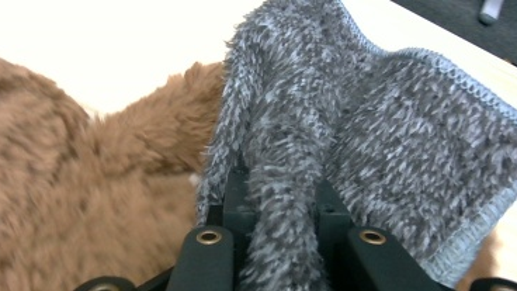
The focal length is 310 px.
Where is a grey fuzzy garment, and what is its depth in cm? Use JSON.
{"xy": [372, 118], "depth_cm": 12.9}
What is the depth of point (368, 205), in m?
0.109
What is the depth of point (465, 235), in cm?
9.9
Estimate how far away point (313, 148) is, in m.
0.095
